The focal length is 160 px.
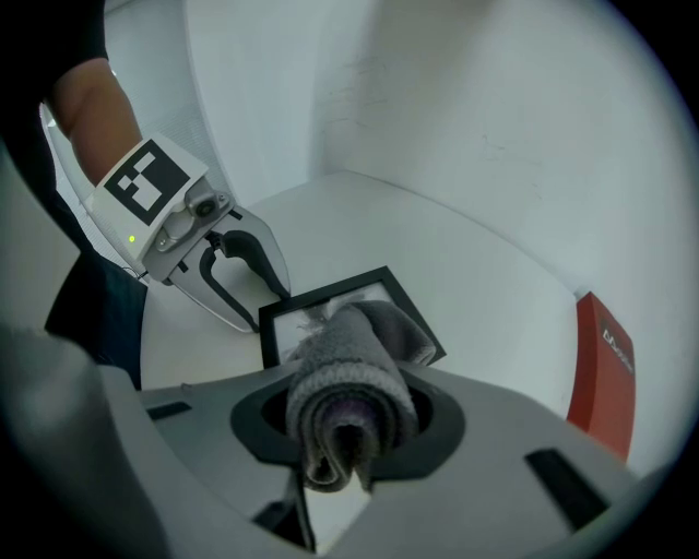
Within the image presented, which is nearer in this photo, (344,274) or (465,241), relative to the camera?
(344,274)

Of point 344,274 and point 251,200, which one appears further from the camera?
point 251,200

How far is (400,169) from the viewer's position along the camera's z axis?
13.57 inches

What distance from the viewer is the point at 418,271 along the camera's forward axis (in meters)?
0.202

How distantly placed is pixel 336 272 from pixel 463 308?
158mm

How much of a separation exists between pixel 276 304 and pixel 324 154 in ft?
1.848

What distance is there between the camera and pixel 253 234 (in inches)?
6.10

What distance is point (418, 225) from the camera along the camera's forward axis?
0.869 feet

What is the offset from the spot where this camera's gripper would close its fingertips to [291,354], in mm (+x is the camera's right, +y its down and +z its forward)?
(-48, 18, 31)

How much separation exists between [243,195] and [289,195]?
3.334 feet

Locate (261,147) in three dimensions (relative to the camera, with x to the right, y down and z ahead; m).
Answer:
(-0.558, -0.801, 0.799)

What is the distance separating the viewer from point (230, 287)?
199 mm

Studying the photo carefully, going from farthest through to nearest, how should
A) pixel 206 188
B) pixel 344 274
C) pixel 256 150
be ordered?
1. pixel 256 150
2. pixel 344 274
3. pixel 206 188

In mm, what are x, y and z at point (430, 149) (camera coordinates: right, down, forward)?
(160, -256, 263)

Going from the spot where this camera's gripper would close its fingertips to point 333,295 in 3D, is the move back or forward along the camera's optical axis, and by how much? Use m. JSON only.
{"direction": "forward", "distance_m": 0.069}

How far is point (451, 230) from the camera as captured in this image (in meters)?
0.254

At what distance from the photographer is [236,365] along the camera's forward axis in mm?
136

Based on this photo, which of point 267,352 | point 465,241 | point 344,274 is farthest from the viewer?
point 465,241

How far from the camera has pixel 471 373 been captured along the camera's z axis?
0.122m

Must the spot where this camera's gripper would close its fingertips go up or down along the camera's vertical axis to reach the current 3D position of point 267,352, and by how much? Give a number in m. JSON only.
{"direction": "down", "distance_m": 0.019}

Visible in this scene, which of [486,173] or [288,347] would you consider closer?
[288,347]

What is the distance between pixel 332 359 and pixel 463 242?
27.4 cm

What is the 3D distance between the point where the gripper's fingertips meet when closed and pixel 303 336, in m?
0.057

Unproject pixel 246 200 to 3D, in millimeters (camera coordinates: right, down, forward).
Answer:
(-793, -575, 1060)

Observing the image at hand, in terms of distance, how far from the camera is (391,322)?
0.418 ft

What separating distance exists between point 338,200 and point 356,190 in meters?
0.065

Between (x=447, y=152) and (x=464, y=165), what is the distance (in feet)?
0.139
